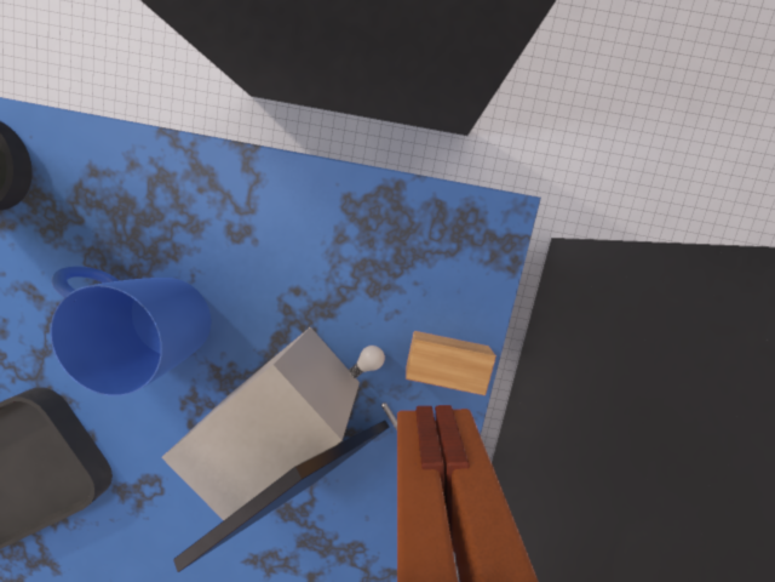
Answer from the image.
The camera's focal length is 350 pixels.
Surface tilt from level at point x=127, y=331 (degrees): 83 deg
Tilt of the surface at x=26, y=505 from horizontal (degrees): 0 deg
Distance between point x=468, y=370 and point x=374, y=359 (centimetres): 8.8 cm
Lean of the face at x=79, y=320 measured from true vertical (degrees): 1 deg
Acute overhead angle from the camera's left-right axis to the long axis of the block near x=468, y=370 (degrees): 11 deg
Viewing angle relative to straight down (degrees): 10 deg
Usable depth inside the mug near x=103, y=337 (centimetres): 7.9 cm
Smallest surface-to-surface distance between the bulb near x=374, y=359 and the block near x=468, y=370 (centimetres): 2.4 cm
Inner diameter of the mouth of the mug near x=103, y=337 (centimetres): 9.2 cm
